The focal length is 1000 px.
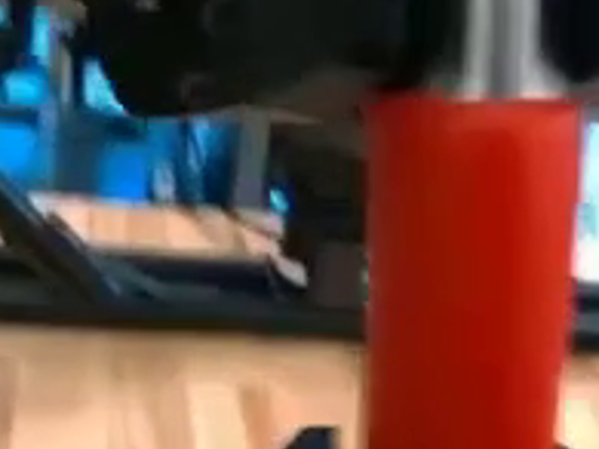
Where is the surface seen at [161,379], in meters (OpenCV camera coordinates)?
(-0.074, 0.085, 0.544)

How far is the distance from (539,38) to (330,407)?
48.4cm

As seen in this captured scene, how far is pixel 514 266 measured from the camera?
74 millimetres

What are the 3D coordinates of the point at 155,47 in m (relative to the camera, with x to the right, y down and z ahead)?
(-0.018, -0.022, 0.129)

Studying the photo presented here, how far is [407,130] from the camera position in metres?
0.07

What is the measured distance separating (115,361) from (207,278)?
0.311 ft

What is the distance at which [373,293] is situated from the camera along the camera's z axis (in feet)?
0.26

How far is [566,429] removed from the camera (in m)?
0.56

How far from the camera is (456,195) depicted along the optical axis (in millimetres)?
73

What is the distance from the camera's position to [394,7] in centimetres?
6.7

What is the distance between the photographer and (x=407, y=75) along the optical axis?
0.244 feet

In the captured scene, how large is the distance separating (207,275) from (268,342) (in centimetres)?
6.3

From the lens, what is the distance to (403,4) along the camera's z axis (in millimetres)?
73

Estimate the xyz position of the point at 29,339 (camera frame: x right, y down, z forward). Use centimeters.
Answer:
(-15.0, 6.5, 56.1)

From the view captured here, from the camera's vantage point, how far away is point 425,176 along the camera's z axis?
0.07 meters

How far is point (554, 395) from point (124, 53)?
0.07 meters
